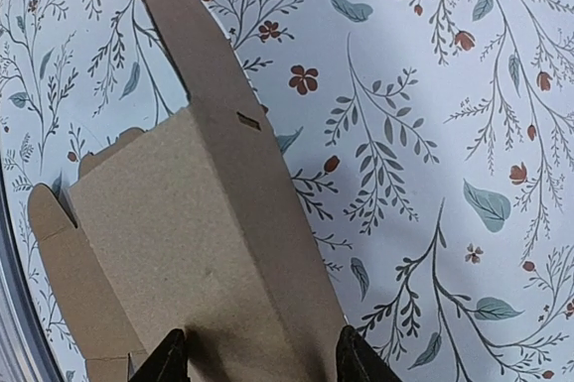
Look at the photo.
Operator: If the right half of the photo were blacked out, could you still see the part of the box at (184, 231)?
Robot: Yes.
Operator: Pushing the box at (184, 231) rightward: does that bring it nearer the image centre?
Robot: Yes.
